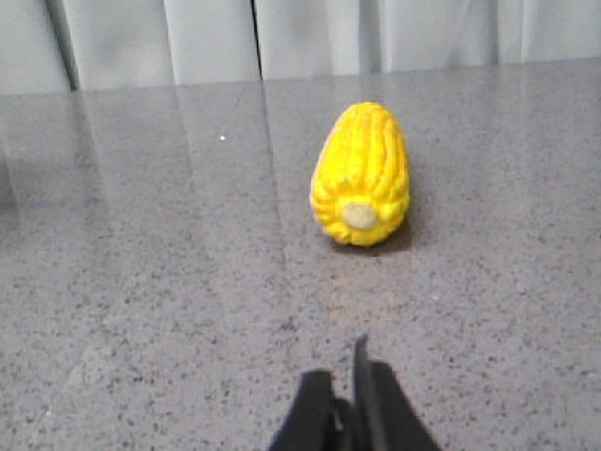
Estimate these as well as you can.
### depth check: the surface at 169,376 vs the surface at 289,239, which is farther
Given the surface at 169,376 and the surface at 289,239, the farther one from the lens is the surface at 289,239.

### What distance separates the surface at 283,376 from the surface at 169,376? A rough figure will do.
From the surface at 283,376 to the surface at 169,376 it is 5 cm.

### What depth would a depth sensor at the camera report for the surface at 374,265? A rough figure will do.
The surface at 374,265 has a depth from the camera of 36 cm.

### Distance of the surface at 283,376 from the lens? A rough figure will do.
Measured from the camera, the surface at 283,376 is 28 cm away.

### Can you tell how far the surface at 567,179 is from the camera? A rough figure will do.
From the viewpoint of this photo, the surface at 567,179 is 44 cm away.

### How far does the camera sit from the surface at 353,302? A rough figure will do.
Measured from the camera, the surface at 353,302 is 33 cm away.

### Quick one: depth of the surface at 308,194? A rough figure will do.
From where the picture was taken, the surface at 308,194 is about 46 cm away.

